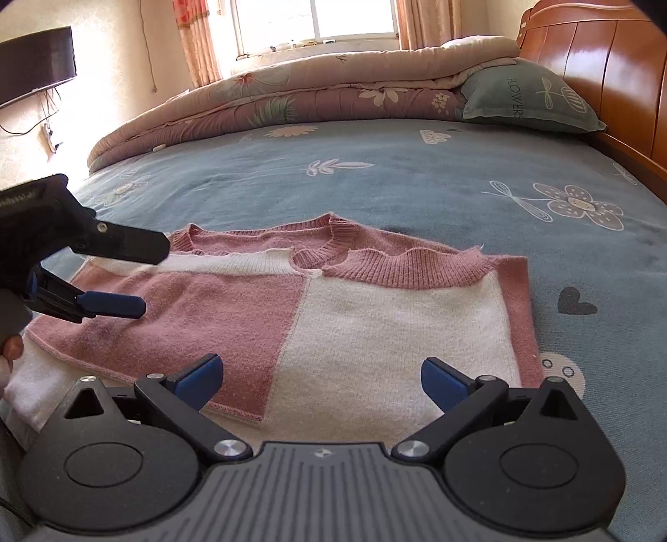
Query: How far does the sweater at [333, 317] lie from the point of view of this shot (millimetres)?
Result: ~200mm
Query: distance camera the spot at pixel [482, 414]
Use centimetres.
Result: ~6.9cm
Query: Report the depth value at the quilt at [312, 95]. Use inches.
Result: ~33.0in
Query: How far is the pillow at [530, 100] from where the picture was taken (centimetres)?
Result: ~56.8cm
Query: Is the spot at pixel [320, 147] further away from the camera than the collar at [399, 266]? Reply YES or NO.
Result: YES
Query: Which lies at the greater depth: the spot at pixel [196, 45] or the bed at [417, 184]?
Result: The spot at pixel [196, 45]
